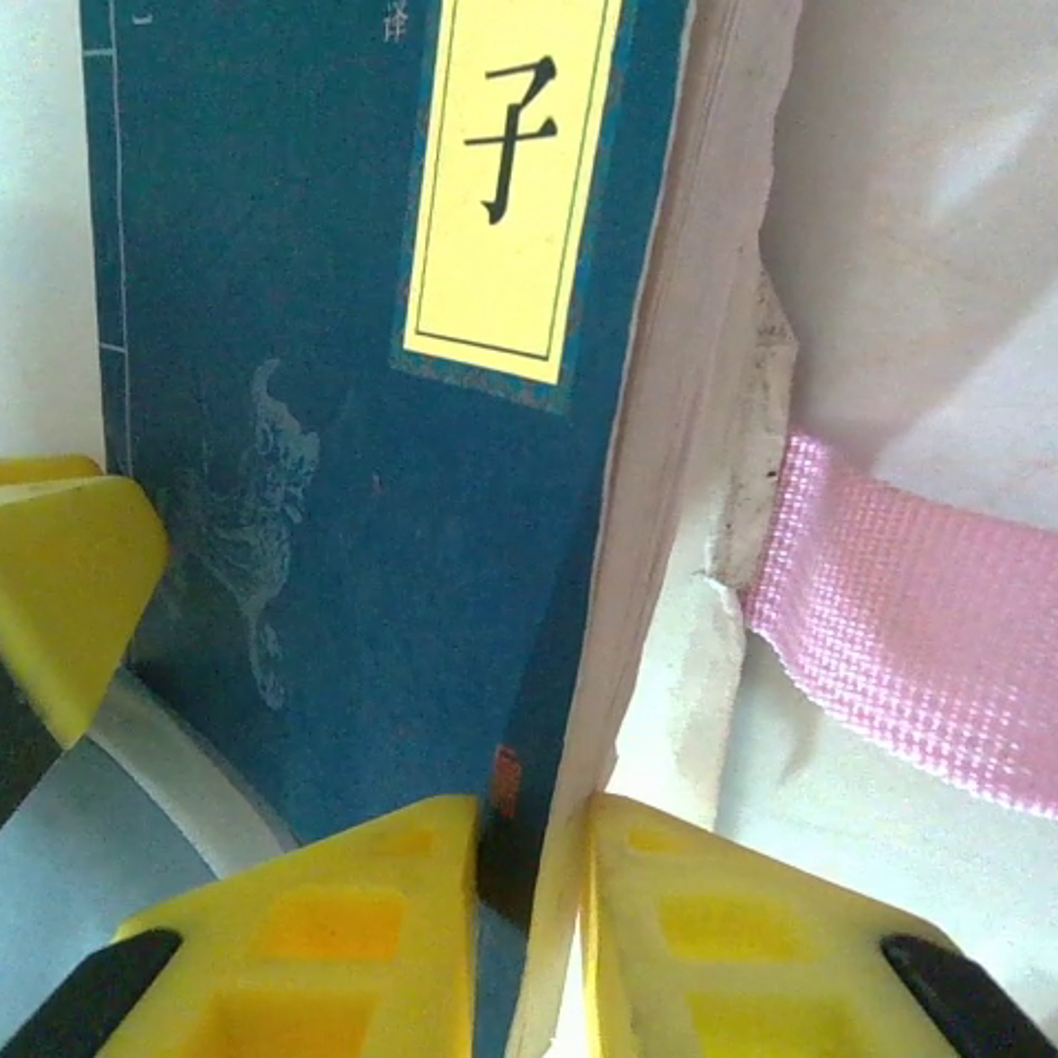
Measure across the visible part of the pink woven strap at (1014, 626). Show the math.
Physical span ~ 3.1 cm
Edge pixels: (963, 786), (1046, 532)
Apparent span = sqrt((1046 - 963)**2 + (786 - 532)**2) = 267 px
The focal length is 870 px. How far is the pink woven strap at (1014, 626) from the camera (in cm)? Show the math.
Distance = focal length * physical span / apparent span = 870 * 3.1 / 267 = 10.1 cm
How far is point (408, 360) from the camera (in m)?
0.10
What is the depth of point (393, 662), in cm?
10.7
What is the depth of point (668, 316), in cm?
7.4
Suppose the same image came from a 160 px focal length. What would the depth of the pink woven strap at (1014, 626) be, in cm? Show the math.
Distance = focal length * physical span / apparent span = 160 * 3.1 / 267 = 1.9 cm
